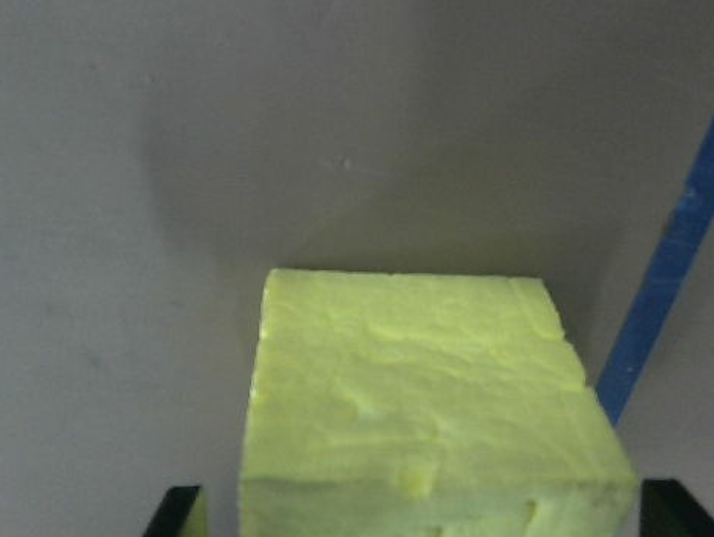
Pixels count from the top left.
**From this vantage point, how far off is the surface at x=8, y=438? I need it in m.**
Approx. 0.175 metres

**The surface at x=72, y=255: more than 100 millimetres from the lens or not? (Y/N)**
Y

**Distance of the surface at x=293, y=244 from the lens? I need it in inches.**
Approx. 6.0 inches

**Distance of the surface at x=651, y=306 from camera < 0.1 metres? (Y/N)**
N

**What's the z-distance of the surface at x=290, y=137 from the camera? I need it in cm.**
Approx. 14.0 centimetres

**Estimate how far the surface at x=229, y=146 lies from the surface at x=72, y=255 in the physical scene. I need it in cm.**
Approx. 4.2 centimetres

